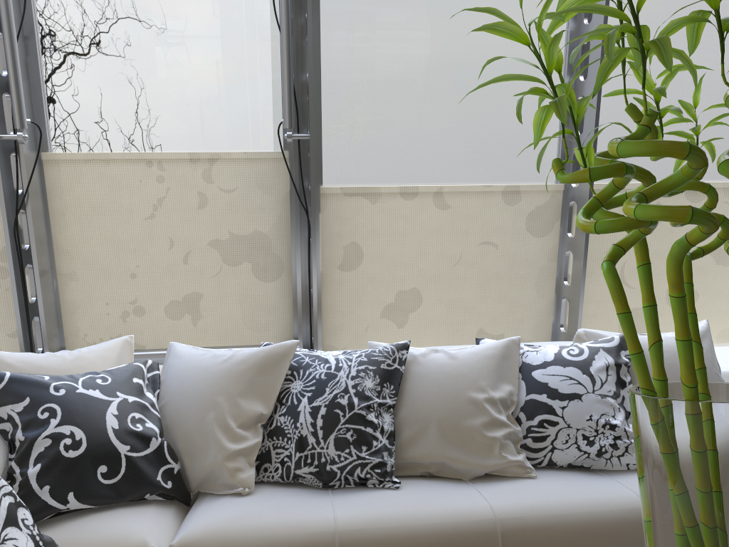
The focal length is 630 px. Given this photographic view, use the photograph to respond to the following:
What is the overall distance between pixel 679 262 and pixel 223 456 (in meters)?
1.59

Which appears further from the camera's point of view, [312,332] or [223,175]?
[312,332]

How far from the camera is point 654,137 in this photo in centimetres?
102

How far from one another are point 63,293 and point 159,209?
0.72m

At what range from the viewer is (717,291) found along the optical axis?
401cm

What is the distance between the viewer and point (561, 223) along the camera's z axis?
12.5 ft

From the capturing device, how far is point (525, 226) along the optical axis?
12.3ft

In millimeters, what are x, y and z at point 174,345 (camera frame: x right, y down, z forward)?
(-740, 279, 2462)

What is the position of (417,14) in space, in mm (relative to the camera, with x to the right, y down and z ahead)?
(290, -1416, 3456)

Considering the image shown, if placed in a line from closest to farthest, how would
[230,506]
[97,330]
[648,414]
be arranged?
[648,414] < [230,506] < [97,330]

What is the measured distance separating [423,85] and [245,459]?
7.73 ft

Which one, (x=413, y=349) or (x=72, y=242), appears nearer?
(x=413, y=349)

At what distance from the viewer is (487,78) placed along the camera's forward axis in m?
3.58

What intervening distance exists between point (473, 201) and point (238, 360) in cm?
196

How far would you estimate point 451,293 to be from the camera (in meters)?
3.80

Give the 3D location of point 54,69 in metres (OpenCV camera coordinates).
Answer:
(-1.62, -1.07, 3.31)

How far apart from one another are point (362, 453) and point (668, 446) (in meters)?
1.31

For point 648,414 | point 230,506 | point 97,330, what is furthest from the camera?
point 97,330

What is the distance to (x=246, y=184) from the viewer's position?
11.5 feet

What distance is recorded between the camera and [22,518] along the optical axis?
1.50 meters

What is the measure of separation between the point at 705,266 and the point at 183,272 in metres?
3.19

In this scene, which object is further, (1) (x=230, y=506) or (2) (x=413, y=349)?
(2) (x=413, y=349)

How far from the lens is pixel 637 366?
88 cm
